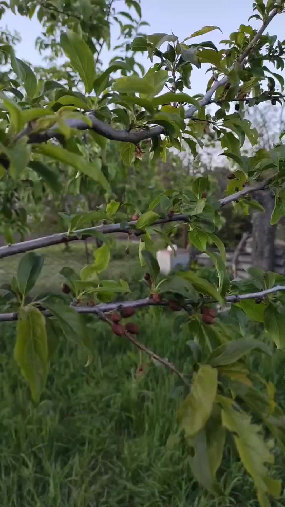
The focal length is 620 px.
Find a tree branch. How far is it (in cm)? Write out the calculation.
Location: (142, 133)
Endpoints: (18, 139), (278, 11)
Size in the image = √((278 − 18)² + (139 − 11)²) = 290 px
Actual size ≈ 26.6 cm
Distance from the camera = focal length × actual size / size in the image = 620 × 26.6 / 290 = 56.9 cm
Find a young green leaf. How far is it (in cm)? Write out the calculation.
Location: (32, 349)
Endpoints: (29, 305), (37, 402)
Size in the image = √((37 − 29)² + (402 − 305)²) = 97 px
Actual size ≈ 8.5 cm
Distance from the camera = focal length × actual size / size in the image = 620 × 8.5 / 97 = 54.3 cm
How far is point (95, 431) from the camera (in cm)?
86.4
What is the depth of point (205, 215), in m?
0.622
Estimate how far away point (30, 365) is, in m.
0.539
